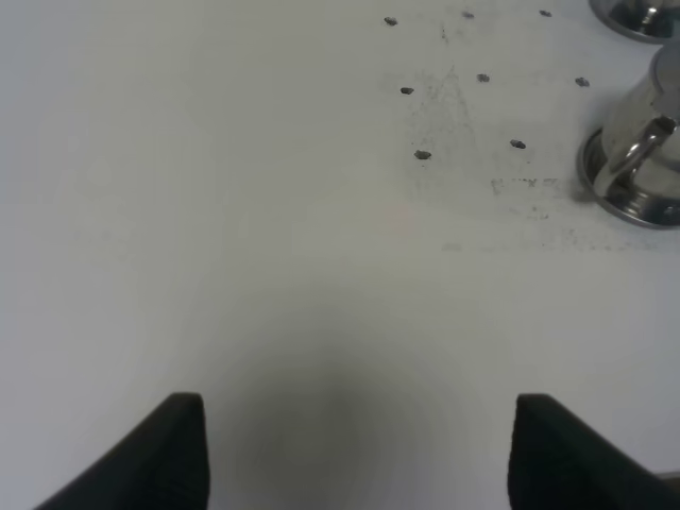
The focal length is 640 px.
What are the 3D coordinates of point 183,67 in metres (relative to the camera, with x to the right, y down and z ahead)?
(-0.117, -0.139, 0.470)

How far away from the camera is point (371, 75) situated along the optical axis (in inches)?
18.85

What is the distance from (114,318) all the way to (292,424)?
11.8cm

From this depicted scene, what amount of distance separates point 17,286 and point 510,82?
36.2 cm

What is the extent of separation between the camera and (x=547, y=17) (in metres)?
0.526

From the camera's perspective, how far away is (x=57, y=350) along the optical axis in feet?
1.150

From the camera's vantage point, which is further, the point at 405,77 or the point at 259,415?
the point at 405,77

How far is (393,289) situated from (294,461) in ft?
0.379

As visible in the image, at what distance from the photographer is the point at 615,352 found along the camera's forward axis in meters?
0.372

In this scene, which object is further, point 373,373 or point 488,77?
point 488,77

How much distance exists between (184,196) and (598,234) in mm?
265

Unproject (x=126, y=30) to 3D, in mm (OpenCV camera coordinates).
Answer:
(-163, -171, 486)

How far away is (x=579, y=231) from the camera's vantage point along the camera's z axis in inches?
16.38

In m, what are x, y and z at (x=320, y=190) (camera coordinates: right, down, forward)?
(-0.016, -0.045, 0.420)

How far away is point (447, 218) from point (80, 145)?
0.245m

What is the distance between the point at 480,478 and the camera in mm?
328

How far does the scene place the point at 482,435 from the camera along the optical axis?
1.118ft

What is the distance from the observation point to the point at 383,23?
20.07 inches

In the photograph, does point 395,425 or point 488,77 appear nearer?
point 395,425

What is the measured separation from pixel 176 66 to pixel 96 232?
0.487ft

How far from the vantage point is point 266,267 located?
0.386 m
